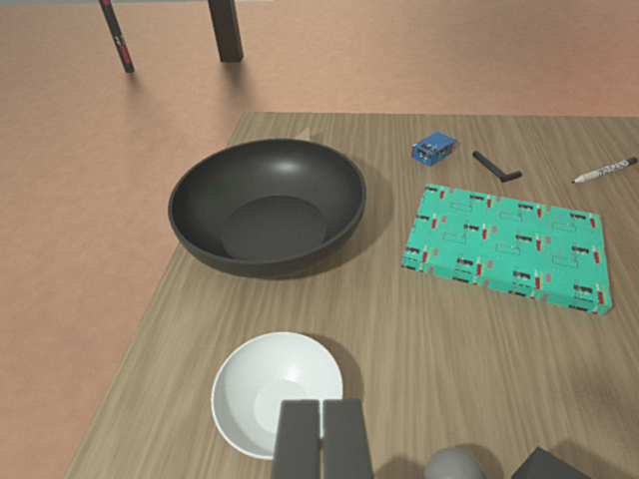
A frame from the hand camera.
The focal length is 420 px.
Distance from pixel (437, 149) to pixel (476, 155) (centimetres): 6.0
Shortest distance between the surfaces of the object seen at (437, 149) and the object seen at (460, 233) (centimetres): 6.0
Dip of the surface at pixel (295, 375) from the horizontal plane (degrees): 30
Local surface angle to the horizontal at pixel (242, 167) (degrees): 60
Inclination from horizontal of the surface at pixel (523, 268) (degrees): 0
